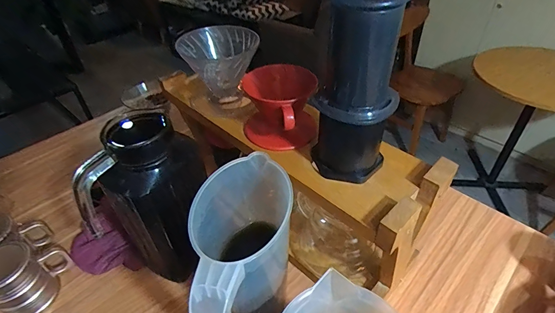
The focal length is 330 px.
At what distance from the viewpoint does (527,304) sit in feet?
1.494

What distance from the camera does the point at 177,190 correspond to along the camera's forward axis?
0.414 m

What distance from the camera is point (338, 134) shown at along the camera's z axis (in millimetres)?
370

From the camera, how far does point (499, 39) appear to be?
1.914m

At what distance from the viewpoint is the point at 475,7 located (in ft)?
6.307

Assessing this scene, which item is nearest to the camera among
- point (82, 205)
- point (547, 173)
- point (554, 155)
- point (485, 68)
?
point (82, 205)

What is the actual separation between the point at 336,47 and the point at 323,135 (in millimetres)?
106

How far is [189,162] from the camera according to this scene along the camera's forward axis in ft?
1.315

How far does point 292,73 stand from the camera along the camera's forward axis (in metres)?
0.443

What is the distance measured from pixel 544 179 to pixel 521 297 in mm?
2316

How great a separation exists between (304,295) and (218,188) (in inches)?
5.92

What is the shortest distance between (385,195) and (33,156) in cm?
74.4

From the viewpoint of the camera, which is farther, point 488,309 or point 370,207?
point 488,309

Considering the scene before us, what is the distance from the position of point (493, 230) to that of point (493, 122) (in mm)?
1929

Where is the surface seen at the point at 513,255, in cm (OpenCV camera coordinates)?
(36.7, 15.4, 51.2)

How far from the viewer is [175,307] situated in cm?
46.8

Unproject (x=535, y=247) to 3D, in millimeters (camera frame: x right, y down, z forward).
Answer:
(410, 145, 523)

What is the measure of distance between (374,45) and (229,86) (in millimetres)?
244

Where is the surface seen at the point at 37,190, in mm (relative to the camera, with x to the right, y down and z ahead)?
(-479, 68, 657)

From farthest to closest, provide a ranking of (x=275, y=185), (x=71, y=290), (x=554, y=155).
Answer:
1. (x=554, y=155)
2. (x=71, y=290)
3. (x=275, y=185)

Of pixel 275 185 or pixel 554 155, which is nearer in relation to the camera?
pixel 275 185

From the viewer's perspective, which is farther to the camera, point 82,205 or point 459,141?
point 459,141

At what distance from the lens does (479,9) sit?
1.912 m
